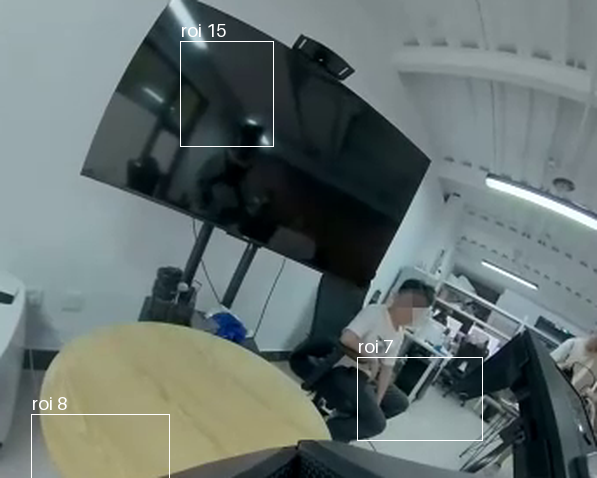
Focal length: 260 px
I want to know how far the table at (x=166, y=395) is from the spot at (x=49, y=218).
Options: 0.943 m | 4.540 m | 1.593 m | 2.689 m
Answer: 0.943 m
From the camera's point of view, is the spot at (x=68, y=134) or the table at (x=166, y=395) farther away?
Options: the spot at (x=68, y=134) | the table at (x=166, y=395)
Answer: the spot at (x=68, y=134)
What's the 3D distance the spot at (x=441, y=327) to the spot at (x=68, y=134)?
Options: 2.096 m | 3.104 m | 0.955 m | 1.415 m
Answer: 3.104 m
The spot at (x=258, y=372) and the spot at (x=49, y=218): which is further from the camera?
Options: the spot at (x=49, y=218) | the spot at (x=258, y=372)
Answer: the spot at (x=49, y=218)
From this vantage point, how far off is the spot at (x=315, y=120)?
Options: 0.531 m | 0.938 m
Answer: 0.938 m
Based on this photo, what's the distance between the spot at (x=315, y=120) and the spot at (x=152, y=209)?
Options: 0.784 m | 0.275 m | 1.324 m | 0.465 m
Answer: 0.784 m
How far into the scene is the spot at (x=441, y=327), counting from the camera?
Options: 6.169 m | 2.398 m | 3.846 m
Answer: 2.398 m
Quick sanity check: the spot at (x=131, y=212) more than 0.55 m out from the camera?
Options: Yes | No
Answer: Yes
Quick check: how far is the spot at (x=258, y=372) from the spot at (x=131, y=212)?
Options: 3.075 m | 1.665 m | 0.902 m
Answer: 0.902 m
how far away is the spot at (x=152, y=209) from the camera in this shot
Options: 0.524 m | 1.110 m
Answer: 1.110 m
